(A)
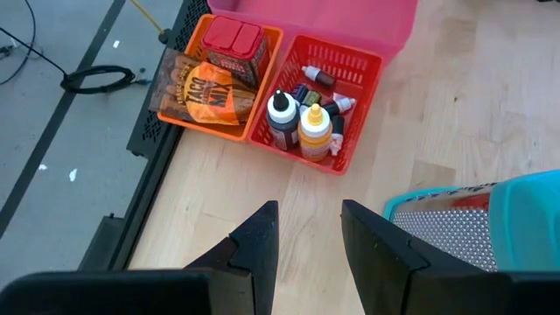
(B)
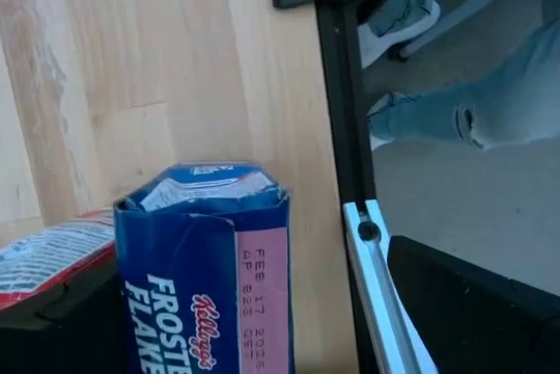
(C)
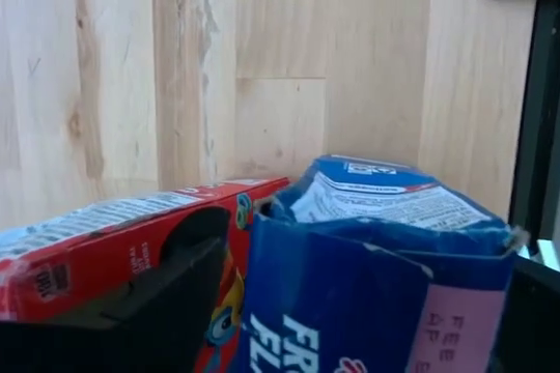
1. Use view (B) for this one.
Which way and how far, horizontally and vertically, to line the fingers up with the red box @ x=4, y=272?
It needs 0.090 m to the left and 0.009 m down.
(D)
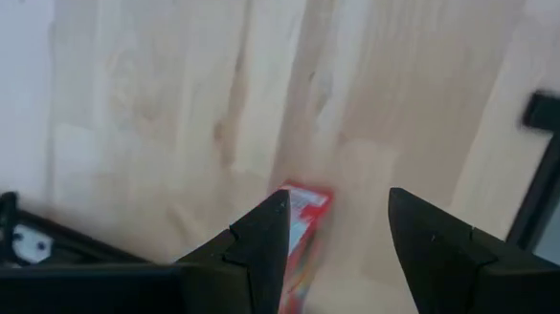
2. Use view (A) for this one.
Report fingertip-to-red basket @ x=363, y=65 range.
It measures 0.279 m.
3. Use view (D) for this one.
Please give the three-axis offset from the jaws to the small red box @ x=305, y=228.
Looks like 0.012 m to the left, 0.068 m down and 0.080 m forward.
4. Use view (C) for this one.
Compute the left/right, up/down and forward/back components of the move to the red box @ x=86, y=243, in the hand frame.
The move is 0.063 m to the left, 0.015 m up and 0.025 m back.
